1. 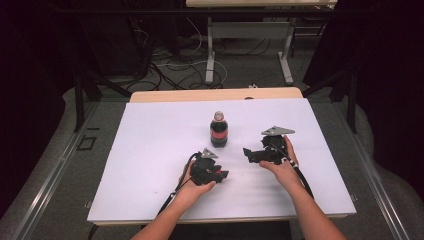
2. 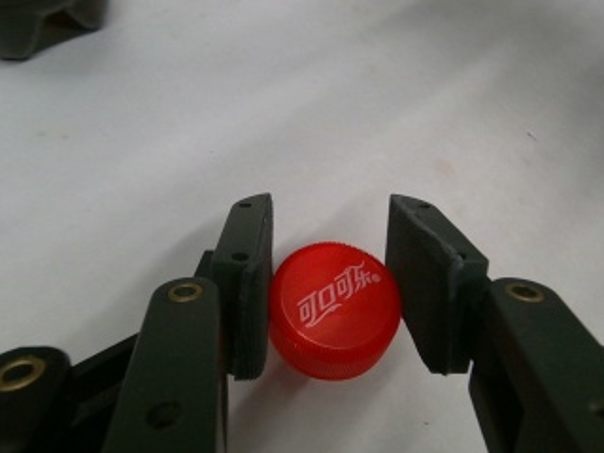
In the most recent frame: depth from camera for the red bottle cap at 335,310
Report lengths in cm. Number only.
8.7
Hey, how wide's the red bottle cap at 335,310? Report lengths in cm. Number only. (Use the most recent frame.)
2.8
